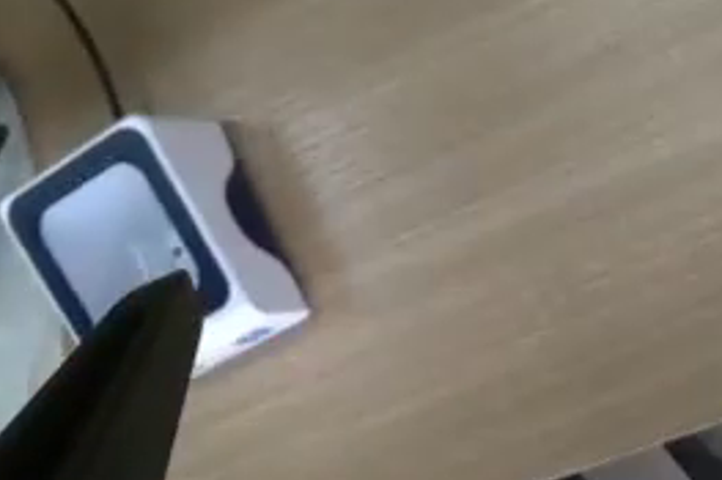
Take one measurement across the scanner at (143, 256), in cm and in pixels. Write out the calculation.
True size ≈ 10.5 cm
Edges: (55, 303), (254, 198)
Size in pixels = √((254 − 55)² + (303 − 198)²) = 225 px
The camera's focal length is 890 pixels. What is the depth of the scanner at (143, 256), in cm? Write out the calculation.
Distance from the camera = focal length × true size / size in pixels = 890 × 10.5 / 225 = 41.5 cm
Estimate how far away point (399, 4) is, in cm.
42.0
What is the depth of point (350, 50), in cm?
42.8
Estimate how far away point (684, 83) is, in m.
0.389
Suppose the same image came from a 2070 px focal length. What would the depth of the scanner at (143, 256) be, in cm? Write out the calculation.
Distance from the camera = focal length × true size / size in pixels = 2070 × 10.5 / 225 = 96.6 cm
